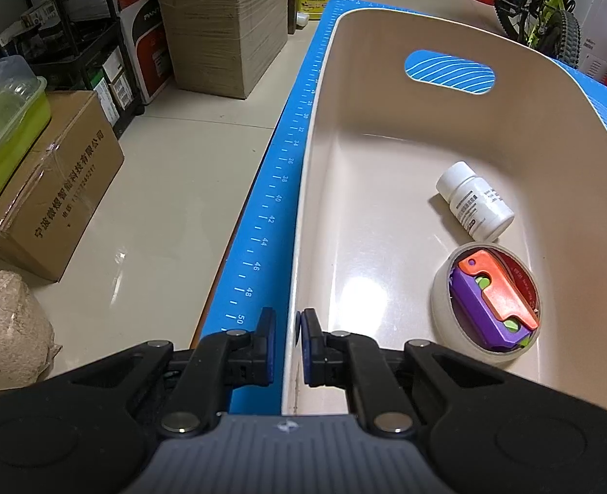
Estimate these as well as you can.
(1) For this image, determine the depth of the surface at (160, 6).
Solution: 747 mm
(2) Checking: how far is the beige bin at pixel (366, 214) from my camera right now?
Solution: 267 mm
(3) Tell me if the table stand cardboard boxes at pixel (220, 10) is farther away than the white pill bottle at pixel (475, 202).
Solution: Yes
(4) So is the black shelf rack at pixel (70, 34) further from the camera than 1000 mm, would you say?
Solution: No
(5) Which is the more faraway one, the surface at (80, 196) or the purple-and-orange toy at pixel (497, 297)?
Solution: The surface at (80, 196)
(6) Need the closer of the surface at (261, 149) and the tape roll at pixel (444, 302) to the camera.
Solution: The tape roll at pixel (444, 302)
